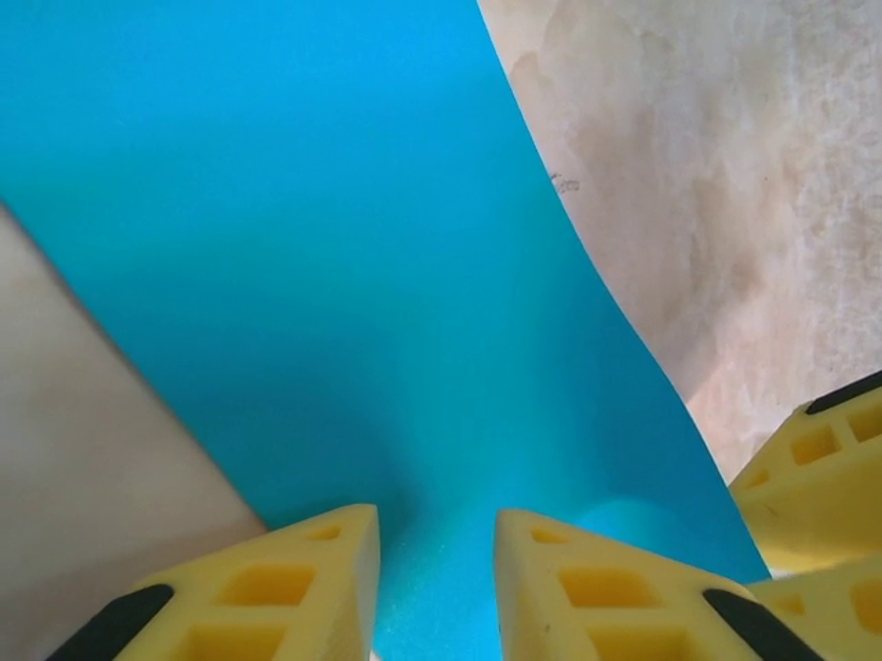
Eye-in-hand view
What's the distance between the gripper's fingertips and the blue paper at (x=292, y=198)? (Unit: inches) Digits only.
2.4
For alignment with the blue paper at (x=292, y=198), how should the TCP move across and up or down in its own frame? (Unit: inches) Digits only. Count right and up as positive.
-0.9, 2.1
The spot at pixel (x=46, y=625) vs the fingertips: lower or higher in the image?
lower
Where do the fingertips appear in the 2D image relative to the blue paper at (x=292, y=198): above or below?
below
